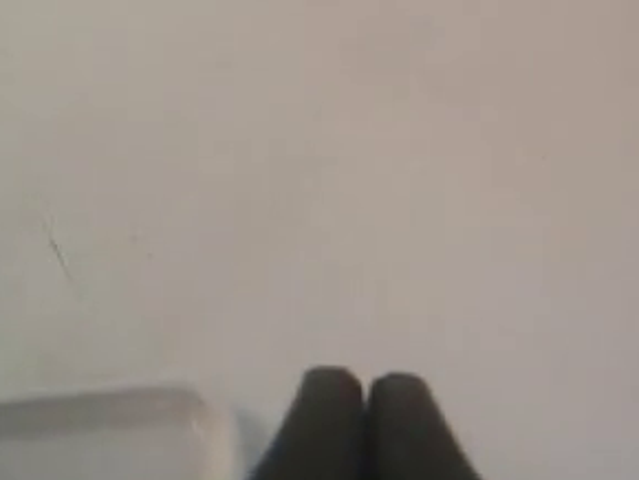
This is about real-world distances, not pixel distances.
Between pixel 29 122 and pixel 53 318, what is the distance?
12.8cm

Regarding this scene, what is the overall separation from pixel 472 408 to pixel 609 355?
0.07 meters

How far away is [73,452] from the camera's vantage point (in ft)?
1.67

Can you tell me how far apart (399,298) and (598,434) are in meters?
0.11

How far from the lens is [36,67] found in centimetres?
63.7

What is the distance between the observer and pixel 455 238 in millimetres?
545

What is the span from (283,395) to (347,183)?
0.398 ft

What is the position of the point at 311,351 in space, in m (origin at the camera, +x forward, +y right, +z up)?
(0.523, -0.004, -0.053)

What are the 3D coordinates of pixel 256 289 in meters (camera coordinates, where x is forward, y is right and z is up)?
(0.543, -0.031, -0.025)

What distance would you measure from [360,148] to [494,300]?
11.5 centimetres

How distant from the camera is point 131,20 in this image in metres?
0.65

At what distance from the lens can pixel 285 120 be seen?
1.956ft

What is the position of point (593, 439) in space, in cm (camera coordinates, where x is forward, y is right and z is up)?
(48.4, 12.3, -8.9)

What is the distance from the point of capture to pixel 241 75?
61.6cm

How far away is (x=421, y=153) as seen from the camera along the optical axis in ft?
1.89

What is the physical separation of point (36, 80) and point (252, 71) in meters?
0.12

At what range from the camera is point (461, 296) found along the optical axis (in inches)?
20.80

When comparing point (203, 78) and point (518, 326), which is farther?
point (203, 78)

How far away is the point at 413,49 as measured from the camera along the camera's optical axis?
0.61 meters
